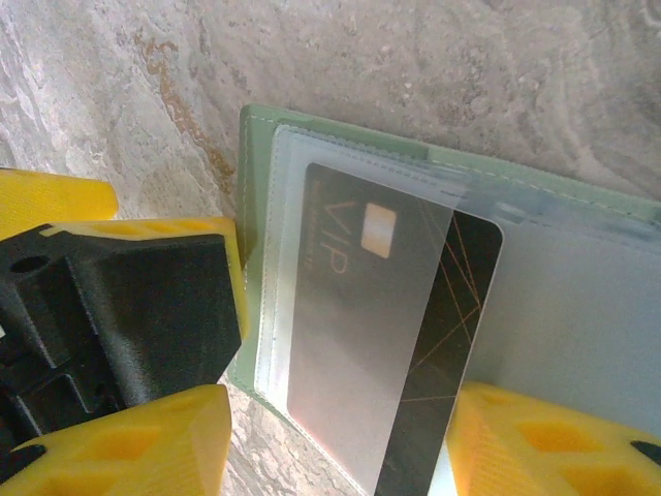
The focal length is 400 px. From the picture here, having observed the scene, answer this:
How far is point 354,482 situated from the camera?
13.2cm

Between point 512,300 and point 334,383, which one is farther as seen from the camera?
point 334,383

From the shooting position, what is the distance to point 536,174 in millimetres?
82

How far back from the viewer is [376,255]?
0.106 meters

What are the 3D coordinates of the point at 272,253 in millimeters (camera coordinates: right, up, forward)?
(-19, -2, 131)

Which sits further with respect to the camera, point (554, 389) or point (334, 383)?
point (334, 383)

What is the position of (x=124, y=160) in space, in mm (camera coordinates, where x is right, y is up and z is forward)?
(-92, 39, 179)

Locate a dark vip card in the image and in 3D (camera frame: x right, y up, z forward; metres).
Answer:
[463,279], at (0.030, -0.007, 0.092)

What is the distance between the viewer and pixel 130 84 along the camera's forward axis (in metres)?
0.163

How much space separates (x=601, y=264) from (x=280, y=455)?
133 mm

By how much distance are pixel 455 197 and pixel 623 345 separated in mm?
43

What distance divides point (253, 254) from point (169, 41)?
0.082 m

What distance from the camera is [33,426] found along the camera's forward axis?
0.254ft

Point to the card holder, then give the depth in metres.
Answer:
[341,133], 0.107 metres

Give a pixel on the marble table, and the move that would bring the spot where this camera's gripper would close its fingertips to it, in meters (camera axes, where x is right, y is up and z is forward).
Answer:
[496, 62], offset (0.033, 0.074, -0.011)

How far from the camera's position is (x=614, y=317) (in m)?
0.076

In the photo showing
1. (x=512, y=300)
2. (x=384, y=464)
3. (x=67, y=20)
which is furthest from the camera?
(x=67, y=20)

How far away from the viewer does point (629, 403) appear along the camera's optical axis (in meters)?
0.078

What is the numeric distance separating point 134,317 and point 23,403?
0.078 feet

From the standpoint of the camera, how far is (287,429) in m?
0.150
